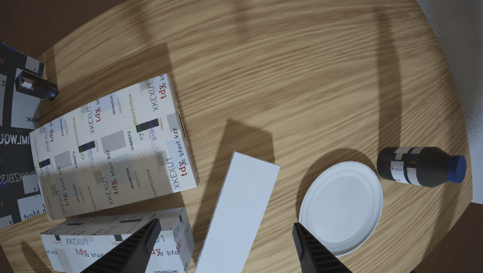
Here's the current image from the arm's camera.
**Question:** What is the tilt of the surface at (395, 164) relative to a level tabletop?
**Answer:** 90 degrees.

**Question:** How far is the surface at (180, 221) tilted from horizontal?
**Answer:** 90 degrees.

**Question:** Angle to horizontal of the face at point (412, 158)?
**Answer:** 90 degrees.

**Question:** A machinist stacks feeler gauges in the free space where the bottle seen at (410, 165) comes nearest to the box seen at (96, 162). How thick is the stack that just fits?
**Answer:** 251 mm.

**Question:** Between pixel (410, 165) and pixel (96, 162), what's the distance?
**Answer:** 375 mm.

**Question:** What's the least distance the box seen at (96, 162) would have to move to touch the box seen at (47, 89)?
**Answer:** 44 mm.

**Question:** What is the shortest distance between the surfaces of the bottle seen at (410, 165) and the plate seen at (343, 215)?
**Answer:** 11 mm.

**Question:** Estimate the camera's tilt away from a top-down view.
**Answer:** 6 degrees.

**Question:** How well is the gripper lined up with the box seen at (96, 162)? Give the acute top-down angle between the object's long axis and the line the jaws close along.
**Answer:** 17 degrees.

